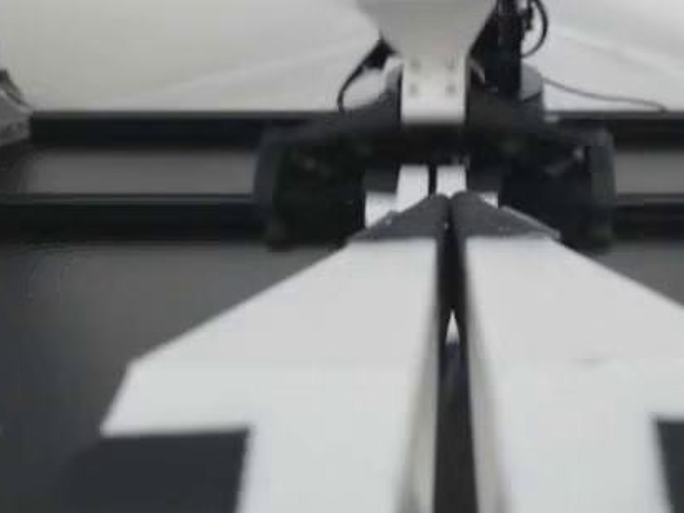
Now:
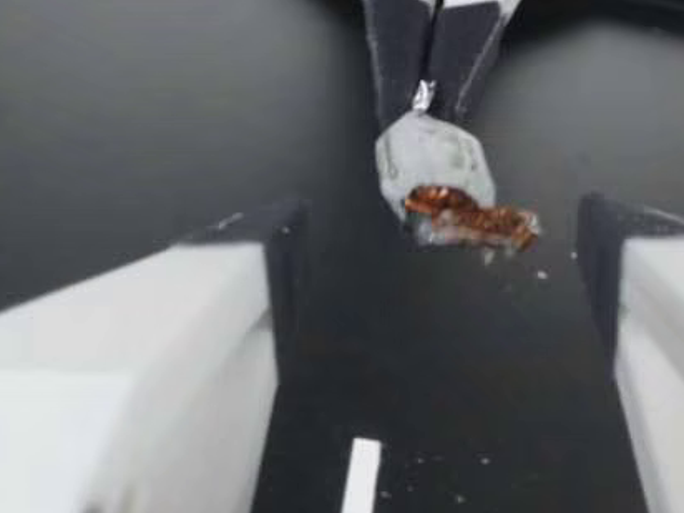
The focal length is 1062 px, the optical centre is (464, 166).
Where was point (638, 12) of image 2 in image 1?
[627, 232]
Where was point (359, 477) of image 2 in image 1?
out of view
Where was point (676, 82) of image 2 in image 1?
[665, 277]
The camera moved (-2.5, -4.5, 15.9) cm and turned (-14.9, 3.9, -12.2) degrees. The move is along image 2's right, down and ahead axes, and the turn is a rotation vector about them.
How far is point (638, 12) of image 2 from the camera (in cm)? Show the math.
Match in image 1: (627, 232)
Lens distortion: small
Without the rotation = (627, 232) rotated by (14.9, -3.9, 12.2) degrees = (567, -19)
Shift in x = 567 − 638 = -71 px
Pixels from centre = 567 − 464 = 103 px
Depth = (focal length × move right − pixels from centre × move ahead) ÷ shift = (1062 × (-2.5) − 103 × 15.9) ÷ (-71) = (-2655 − 1637.7) ÷ (-71) = -4292.7 ÷ (-71) = 60.5 cm
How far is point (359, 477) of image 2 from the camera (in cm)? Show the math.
Match in image 1: out of view, so can't triangulate
Depth ≈ 34.4 cm
